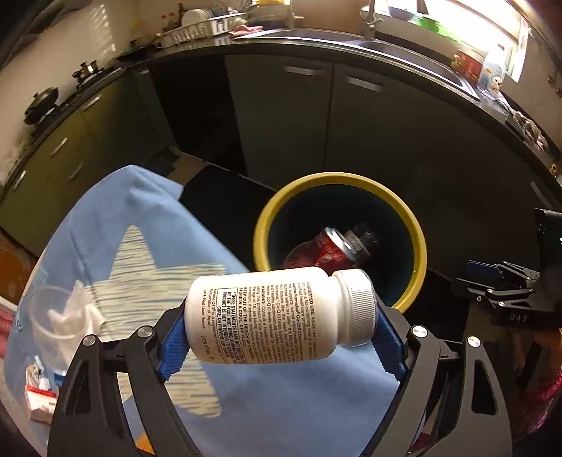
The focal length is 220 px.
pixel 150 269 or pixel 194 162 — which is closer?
pixel 150 269

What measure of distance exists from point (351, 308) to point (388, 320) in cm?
1.8

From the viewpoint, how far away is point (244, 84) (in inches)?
24.92

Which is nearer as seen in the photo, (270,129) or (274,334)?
(274,334)

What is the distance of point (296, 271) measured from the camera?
9.9cm

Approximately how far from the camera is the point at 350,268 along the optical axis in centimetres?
29.8

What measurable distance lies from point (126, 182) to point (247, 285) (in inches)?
11.09

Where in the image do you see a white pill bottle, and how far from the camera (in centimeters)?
[277,316], 8.2 centimeters

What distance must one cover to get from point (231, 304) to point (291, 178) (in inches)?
35.43

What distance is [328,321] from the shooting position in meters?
0.08

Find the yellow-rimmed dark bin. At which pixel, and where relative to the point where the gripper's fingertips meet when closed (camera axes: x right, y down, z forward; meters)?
(420,231), offset (0.203, -0.035, 0.133)

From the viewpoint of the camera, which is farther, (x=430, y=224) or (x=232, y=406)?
(x=430, y=224)

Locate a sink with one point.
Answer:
(410, 57)

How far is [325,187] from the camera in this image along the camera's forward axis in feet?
1.09

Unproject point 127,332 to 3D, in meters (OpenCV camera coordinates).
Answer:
(-0.161, 0.106, 0.169)

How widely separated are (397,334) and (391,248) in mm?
288

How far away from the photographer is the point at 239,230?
1029 millimetres

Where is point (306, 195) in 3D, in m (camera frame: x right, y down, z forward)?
(0.042, -0.055, 0.329)

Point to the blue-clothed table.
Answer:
[140, 218]

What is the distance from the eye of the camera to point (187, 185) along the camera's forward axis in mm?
1222

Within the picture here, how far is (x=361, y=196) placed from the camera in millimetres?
330
